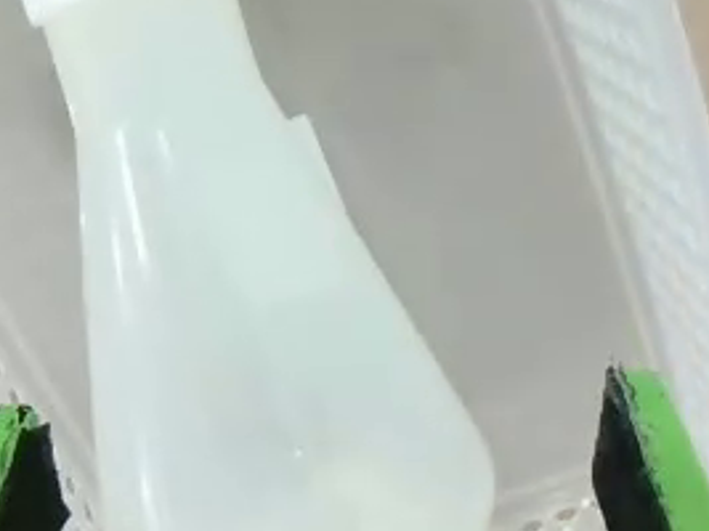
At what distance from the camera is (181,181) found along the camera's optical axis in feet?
0.68

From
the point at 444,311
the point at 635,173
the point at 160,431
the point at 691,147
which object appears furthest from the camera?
the point at 444,311

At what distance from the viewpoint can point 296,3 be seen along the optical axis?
0.814 ft

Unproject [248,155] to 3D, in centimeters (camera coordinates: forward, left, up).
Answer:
(20.9, 2.3, 2.4)

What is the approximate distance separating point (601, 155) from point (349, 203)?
73mm

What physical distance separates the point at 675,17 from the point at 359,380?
106 millimetres

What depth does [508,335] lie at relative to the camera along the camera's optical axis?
293 mm

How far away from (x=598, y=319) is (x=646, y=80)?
4.30 inches

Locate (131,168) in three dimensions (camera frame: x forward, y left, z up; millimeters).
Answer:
(206, 49, 21)

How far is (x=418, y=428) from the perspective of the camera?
0.23m

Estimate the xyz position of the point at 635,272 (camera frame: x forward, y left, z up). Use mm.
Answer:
(285, -86, -3)

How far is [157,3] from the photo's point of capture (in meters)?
0.20

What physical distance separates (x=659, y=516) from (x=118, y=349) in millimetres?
141

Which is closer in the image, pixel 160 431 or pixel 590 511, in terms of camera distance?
pixel 160 431

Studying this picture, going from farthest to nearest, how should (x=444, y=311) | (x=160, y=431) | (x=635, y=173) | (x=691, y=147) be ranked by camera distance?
(x=444, y=311)
(x=635, y=173)
(x=160, y=431)
(x=691, y=147)

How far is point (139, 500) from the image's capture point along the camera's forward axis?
0.22m

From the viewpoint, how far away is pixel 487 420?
0.31 m

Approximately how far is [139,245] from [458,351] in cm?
12.1

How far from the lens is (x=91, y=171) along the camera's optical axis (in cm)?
21.1

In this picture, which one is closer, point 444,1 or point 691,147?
point 691,147

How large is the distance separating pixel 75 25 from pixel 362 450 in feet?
0.38

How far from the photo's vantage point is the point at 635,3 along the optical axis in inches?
7.20

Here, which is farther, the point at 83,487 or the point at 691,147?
the point at 83,487
